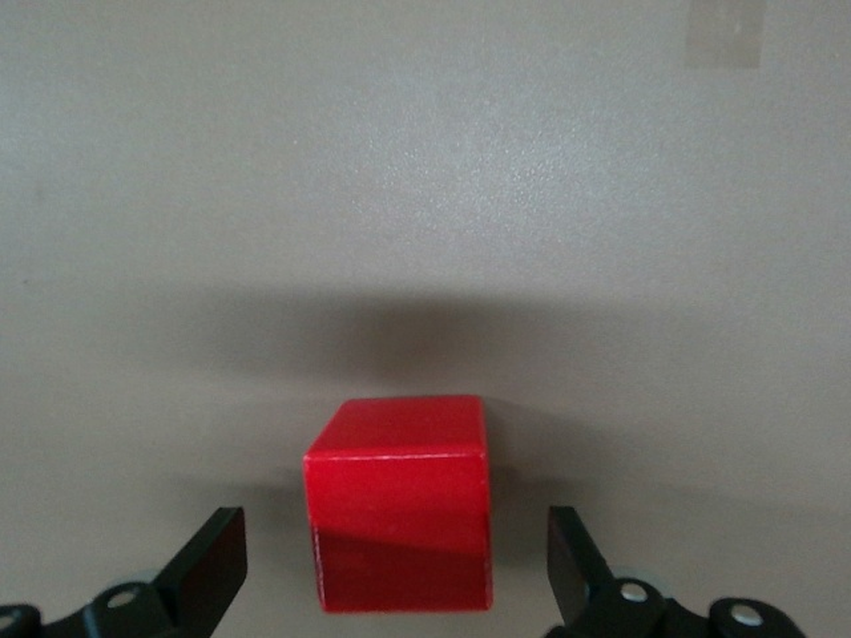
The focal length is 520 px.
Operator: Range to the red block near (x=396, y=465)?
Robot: Roughly 137 mm from the viewpoint.
